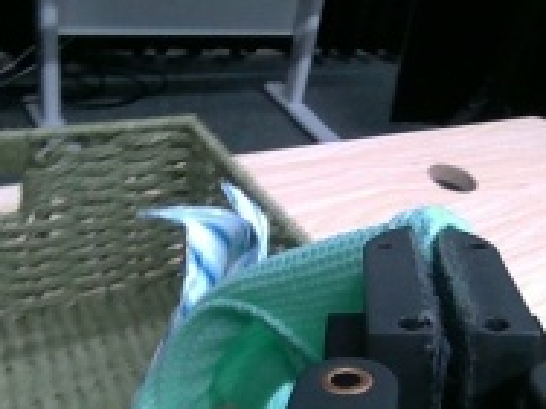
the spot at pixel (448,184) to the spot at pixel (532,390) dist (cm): 53.7
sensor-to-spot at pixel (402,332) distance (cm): 7.6
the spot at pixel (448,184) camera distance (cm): 58.4
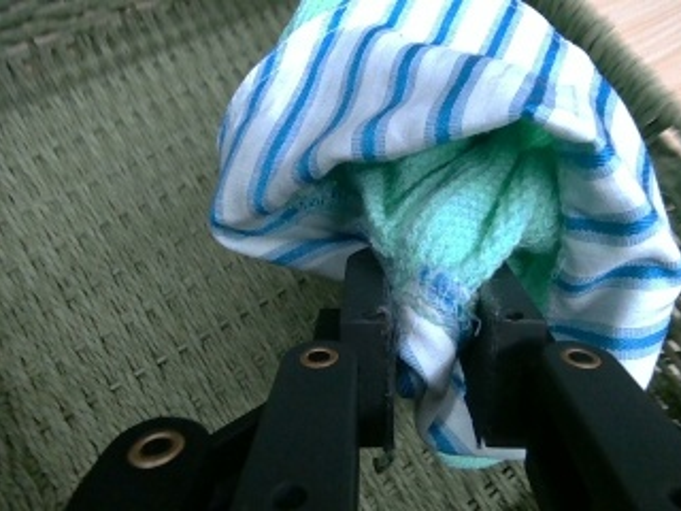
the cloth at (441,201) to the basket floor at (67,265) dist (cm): 20.7
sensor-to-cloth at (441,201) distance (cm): 9.1
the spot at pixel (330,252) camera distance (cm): 11.7
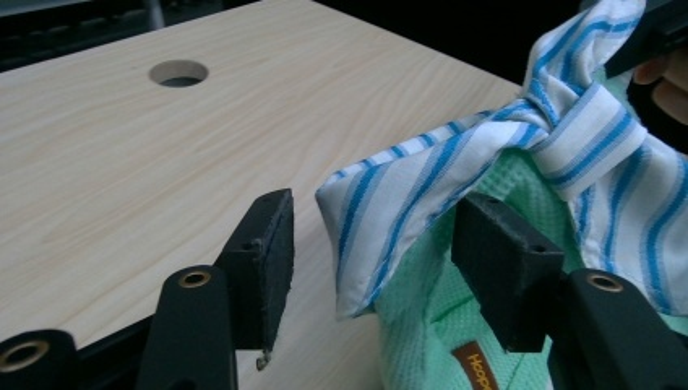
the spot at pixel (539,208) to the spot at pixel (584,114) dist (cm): 3.7
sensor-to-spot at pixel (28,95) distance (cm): 26.6
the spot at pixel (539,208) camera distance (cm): 9.8
